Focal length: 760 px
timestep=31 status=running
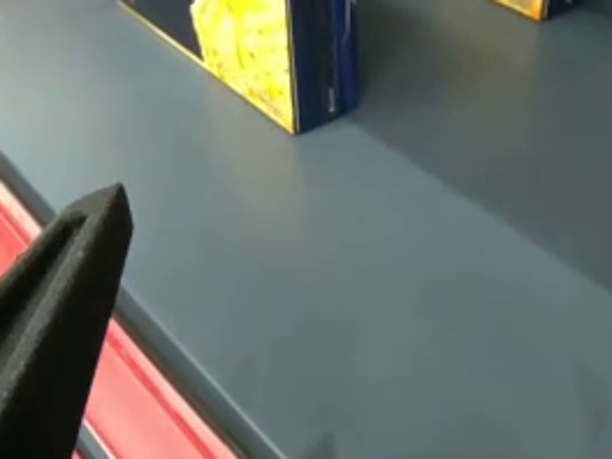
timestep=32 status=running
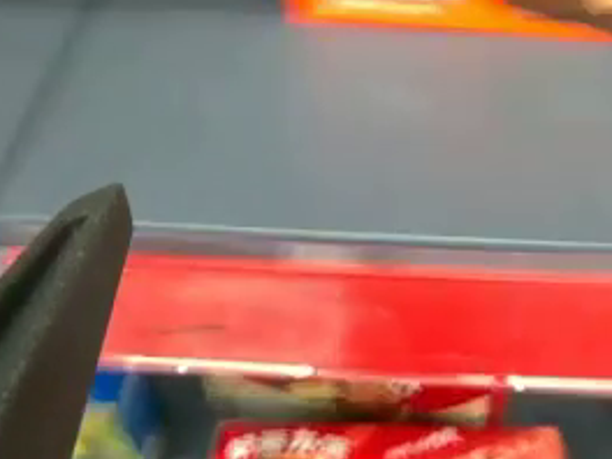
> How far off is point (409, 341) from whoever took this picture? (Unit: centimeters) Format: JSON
{"estimate_cm": 24.1}
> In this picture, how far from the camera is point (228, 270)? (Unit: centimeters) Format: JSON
{"estimate_cm": 23.6}
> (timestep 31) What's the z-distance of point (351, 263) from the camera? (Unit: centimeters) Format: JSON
{"estimate_cm": 29.3}
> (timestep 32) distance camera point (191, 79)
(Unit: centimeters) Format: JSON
{"estimate_cm": 29.8}
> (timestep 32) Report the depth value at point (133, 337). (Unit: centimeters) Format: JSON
{"estimate_cm": 25.3}
